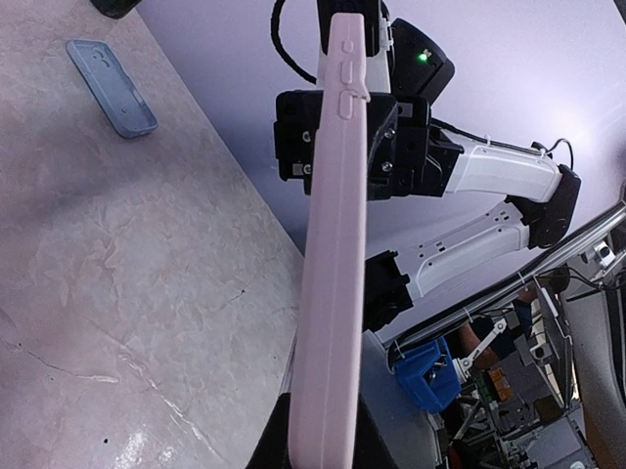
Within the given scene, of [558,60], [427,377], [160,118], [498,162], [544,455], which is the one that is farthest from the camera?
[544,455]

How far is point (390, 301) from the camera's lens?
453 mm

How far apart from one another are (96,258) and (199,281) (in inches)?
4.63

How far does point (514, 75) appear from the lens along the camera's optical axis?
21.55 inches

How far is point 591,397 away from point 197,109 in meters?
5.673

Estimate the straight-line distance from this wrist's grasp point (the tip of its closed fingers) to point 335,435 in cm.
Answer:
4.2

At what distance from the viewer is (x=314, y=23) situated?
0.559m

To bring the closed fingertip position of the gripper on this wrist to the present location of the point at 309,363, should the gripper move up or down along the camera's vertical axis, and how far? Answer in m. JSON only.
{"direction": "up", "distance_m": 0.027}

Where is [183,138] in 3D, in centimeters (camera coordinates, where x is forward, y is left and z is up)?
(45.2, 18.5, 13.7)

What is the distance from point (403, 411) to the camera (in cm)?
63.5

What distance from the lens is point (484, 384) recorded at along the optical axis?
3433 millimetres

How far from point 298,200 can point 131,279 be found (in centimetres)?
45.8

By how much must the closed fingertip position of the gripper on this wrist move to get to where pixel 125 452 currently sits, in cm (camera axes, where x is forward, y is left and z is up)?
(6.6, 11.7, -8.3)

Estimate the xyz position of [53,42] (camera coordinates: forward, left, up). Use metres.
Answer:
(0.263, 0.289, 0.214)

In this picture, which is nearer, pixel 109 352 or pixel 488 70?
pixel 109 352

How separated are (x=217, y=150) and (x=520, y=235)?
0.482m

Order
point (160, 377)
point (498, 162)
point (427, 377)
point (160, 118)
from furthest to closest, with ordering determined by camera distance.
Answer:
point (427, 377) > point (160, 118) > point (498, 162) > point (160, 377)

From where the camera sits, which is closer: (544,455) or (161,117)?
(161,117)

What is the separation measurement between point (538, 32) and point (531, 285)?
540mm

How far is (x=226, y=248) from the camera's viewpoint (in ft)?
1.340

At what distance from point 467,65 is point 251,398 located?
64.2 cm

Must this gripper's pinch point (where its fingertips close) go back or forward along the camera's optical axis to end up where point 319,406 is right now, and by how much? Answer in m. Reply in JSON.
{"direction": "back", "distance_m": 0.038}

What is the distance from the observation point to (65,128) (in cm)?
24.6

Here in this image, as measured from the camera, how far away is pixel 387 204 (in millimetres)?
659

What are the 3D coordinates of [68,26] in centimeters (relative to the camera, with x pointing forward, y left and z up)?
(29.9, 30.7, 26.1)

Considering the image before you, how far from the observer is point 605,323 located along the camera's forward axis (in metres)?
3.380

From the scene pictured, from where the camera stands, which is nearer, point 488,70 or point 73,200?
point 73,200
